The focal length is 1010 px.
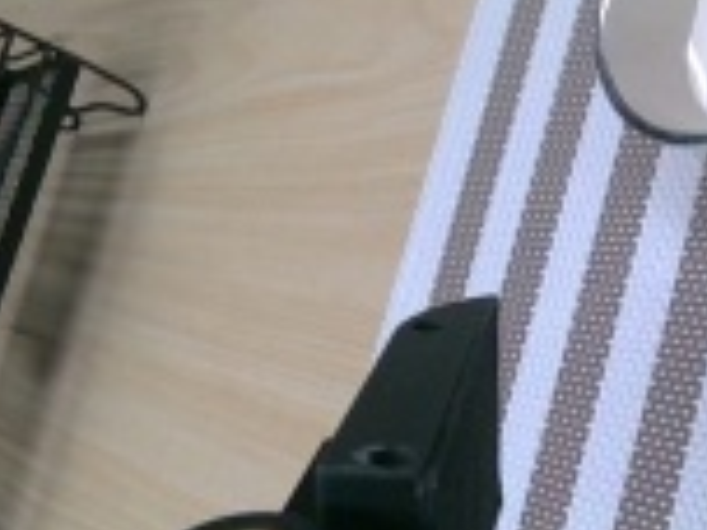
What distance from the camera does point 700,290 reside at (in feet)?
0.553

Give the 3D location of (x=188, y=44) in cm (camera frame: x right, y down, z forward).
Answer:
(-5.6, -7.9, 38.8)

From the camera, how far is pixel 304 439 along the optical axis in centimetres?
25.3

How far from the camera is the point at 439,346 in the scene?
3.64 inches

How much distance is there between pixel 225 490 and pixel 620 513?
13.3cm

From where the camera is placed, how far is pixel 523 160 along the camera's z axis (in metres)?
0.218

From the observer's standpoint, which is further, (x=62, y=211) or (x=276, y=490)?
(x=62, y=211)

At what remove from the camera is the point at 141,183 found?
0.381 metres

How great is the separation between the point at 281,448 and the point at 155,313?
0.312ft

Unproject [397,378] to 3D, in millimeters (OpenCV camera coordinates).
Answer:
(4, 10, 87)

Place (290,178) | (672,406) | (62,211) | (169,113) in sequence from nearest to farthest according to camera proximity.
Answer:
1. (672,406)
2. (290,178)
3. (169,113)
4. (62,211)

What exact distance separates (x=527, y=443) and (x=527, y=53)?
0.090m

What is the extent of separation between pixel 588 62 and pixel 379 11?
9.1 centimetres

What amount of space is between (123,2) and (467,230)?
280mm

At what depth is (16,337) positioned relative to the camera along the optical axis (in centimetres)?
43.4

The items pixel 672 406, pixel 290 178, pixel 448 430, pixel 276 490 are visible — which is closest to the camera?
pixel 448 430

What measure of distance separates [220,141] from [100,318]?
79 mm

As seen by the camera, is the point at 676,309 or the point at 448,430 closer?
the point at 448,430

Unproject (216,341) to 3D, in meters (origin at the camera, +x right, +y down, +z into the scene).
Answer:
(-0.037, 0.022, 0.303)

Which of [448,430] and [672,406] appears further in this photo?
[672,406]

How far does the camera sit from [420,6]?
0.886ft

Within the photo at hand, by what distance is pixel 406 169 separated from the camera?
0.253 meters

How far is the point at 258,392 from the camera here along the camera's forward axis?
27.6cm
